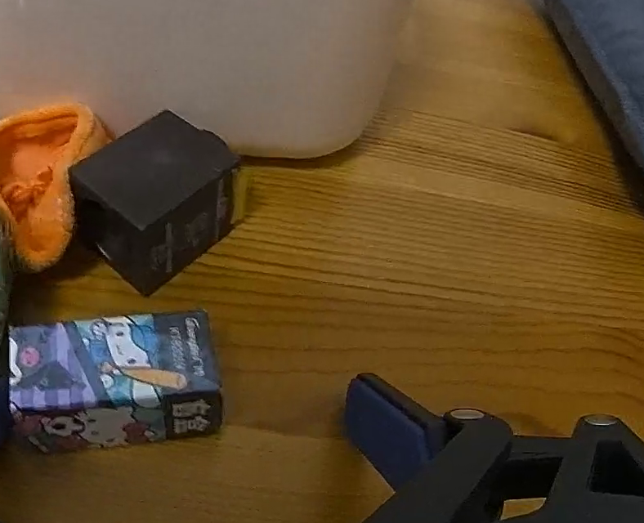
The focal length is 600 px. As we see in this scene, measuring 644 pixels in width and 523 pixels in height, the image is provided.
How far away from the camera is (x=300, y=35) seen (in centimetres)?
16.4

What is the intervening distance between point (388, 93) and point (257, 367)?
0.14m

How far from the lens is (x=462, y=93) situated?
0.27 m

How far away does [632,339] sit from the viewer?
203 mm

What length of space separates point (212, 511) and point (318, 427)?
0.04 m

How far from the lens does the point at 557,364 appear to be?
0.627ft

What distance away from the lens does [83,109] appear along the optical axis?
170 millimetres

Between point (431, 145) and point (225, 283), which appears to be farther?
point (431, 145)

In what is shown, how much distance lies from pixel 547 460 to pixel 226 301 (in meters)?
0.11

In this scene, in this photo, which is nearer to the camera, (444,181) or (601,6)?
(444,181)

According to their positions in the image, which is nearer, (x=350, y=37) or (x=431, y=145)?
(x=350, y=37)

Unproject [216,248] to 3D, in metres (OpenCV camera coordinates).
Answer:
(-0.033, -0.004, 0.191)

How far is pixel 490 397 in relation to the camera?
0.18 metres

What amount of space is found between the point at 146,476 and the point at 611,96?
25.2cm

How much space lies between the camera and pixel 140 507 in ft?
0.45

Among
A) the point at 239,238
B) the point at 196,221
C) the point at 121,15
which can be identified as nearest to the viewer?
the point at 121,15

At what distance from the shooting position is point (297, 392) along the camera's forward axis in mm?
167

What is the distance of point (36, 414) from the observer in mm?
127

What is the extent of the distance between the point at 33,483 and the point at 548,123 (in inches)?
10.12

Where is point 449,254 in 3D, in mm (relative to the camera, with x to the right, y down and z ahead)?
(45, -2, 209)

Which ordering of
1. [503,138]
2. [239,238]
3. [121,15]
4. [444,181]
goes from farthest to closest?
[503,138] → [444,181] → [239,238] → [121,15]

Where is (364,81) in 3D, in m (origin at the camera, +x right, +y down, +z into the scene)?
(0.015, -0.057, 0.190)

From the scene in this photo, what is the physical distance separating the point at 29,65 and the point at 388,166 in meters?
0.13
